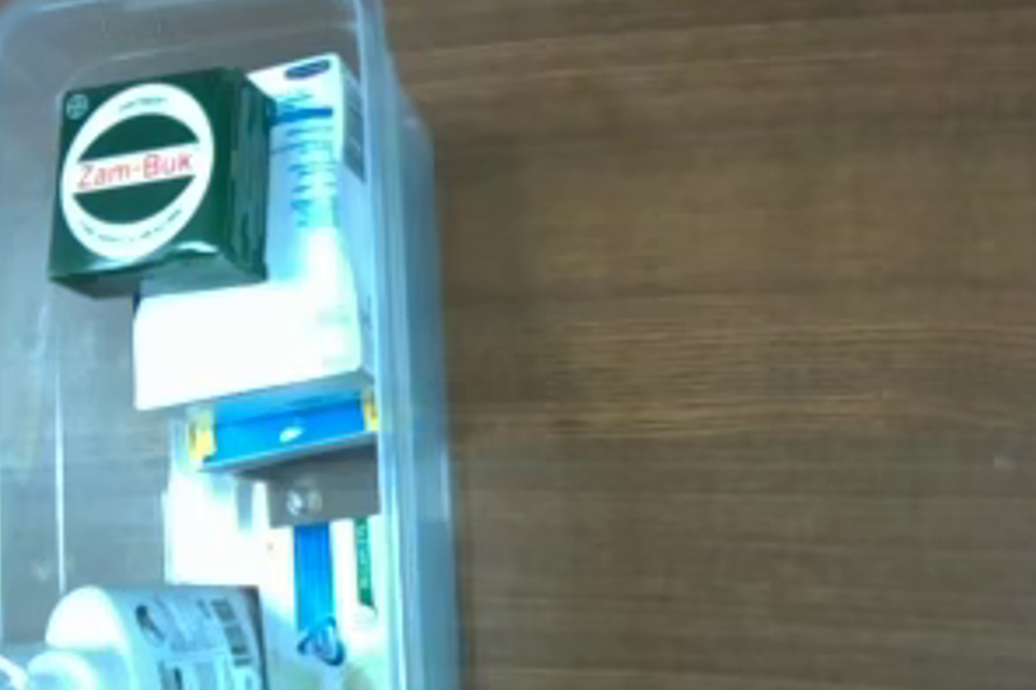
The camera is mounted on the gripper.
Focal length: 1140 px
| width of the green Zam-Buk box in scene (cm) | 6.6 |
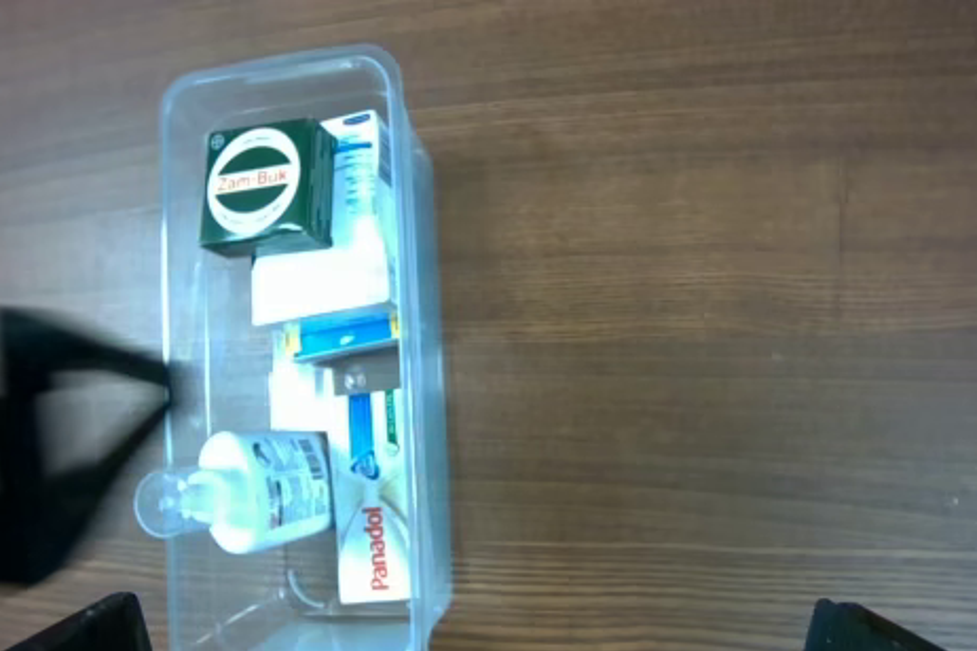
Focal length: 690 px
| width of the small white bottle in scene (cm) | 5.8 |
